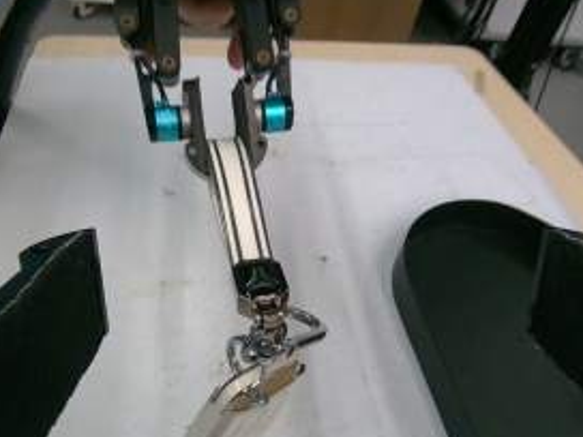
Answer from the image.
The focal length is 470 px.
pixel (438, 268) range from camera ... 14 inches
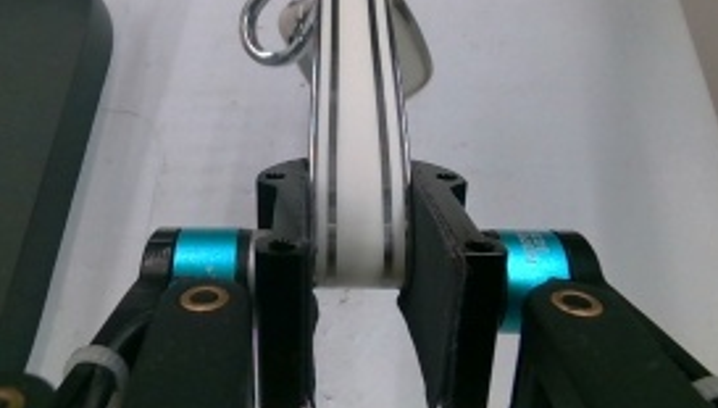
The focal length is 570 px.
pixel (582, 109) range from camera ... 11 inches
